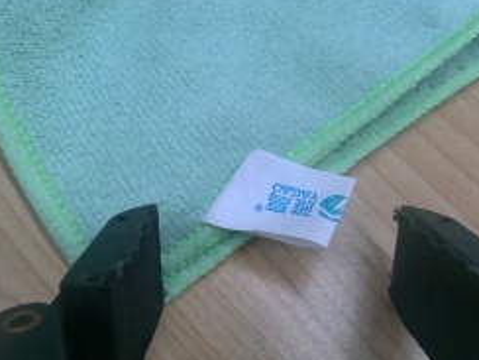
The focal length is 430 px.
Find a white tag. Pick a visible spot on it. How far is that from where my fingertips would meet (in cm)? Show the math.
Where the fingertips would meet: at (274, 237), depth ≈ 11.2 cm
White tag: at (283, 199), depth ≈ 10.0 cm
Forward = object depth - fingertip depth = 10.0 - 11.2 = -1.2 cm
Right of the fingertips ≈ 0.1 cm
Down from the fingertips ≈ -0.9 cm
Total distance = √(forward² + right² + down²) = √((-1.2)² + 0.1² + (-0.9)²) = 1.5 cm
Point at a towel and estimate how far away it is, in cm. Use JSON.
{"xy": [144, 77], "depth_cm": 12.8}
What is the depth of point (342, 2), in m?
0.14
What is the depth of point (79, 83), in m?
0.13
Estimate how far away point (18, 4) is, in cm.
13.1
